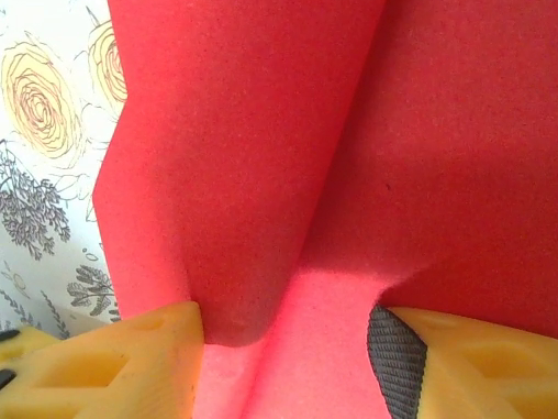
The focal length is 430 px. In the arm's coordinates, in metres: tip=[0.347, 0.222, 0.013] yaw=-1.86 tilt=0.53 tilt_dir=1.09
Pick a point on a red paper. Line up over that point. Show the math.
Red paper: pixel (259, 201)
Spot straight below the gripper: (298, 318)
Offset right in the image ≈ -0.003 m
Offset up in the image ≈ 0.030 m
Image right, in the arm's axes = (cos(yaw), sin(yaw)) = (cos(-1.86), sin(-1.86)) = (-0.285, -0.958)
Image up, in the arm's axes = (-sin(yaw), cos(yaw)) = (0.958, -0.285)
Move = offset right × image right + offset up × image up = -0.003 × (-0.285, -0.958) + 0.030 × (0.958, -0.285) = (0.030, -0.006) m
Goal = tip + move = (0.347, 0.222) + (0.030, -0.006) = (0.377, 0.216) m
Distance to move = √(0.030² + (-0.006)²) = 0.031 m
Lined up before the move (within 0.02 m)? 0.031 ≥ 0.02, so no
